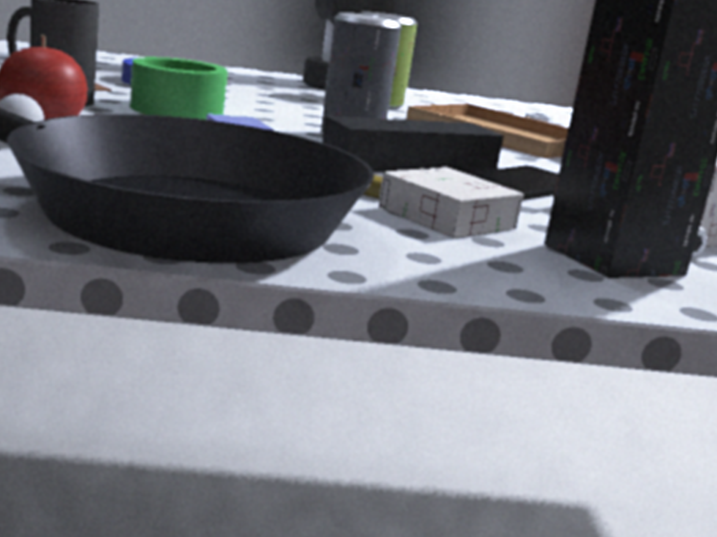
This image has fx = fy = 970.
Operator: Could you estimate how far the tray at (501, 122) is from the camera?
Options: 394.0 centimetres | 217.6 centimetres | 120.2 centimetres
Robot: 120.2 centimetres
Operator: Distance from the tray at (501, 122) to the pan at (152, 167)?
Options: 40.0 centimetres | 27.4 centimetres | 85.4 centimetres | 58.5 centimetres
Robot: 58.5 centimetres
Operator: Which lies at the greater depth: the pan at (152, 167) or the box at (648, 126)?
Options: the box | the pan
Robot: the pan
Operator: Range to pixel (613, 180)?
Options: 64.6 centimetres | 33.6 centimetres | 238.7 centimetres | 124.1 centimetres
Robot: 64.6 centimetres
Operator: Would you say pixel (511, 123) sits under 90 centimetres away from the camera?
Options: No | Yes
Robot: No
Operator: Could you estimate how far pixel (705, 336) is from the camera?
Options: 30.2 centimetres | 58.2 centimetres
Robot: 58.2 centimetres
Operator: What's the distance to pixel (446, 213) from the camera position?
Options: 33.9 centimetres | 69.7 centimetres | 48.6 centimetres
Robot: 69.7 centimetres
